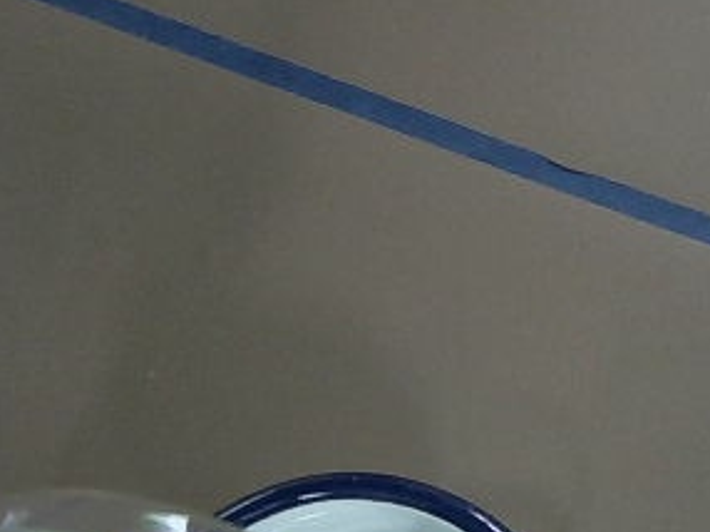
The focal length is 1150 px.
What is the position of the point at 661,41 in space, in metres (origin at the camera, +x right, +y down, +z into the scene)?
(0.104, -0.077, 0.391)

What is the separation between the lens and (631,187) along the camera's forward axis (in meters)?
0.38

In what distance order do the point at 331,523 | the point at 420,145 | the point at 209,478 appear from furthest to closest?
the point at 420,145
the point at 209,478
the point at 331,523

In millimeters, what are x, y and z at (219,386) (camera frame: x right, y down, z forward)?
(-42, 38, 364)

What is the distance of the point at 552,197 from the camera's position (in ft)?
1.24

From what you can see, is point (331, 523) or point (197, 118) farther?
point (197, 118)

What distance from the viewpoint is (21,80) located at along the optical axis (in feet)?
1.25

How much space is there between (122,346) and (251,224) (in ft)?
0.18

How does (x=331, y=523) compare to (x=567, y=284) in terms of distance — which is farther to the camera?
(x=567, y=284)

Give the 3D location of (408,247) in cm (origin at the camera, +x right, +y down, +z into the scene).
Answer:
(1.7, -0.6, 37.4)

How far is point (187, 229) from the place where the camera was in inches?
14.72

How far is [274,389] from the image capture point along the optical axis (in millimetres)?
364

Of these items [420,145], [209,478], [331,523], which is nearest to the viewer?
[331,523]

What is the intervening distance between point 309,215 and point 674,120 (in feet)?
0.41

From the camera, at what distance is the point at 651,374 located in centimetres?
36.8

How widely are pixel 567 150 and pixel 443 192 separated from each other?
0.04m

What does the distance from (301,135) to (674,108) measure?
4.93 inches

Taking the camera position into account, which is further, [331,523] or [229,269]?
[229,269]

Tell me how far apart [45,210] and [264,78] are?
0.08m

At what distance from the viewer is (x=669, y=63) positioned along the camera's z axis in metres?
0.39

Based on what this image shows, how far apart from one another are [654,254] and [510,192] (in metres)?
0.05

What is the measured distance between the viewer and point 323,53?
38.7 cm

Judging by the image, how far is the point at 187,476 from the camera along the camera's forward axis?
358mm
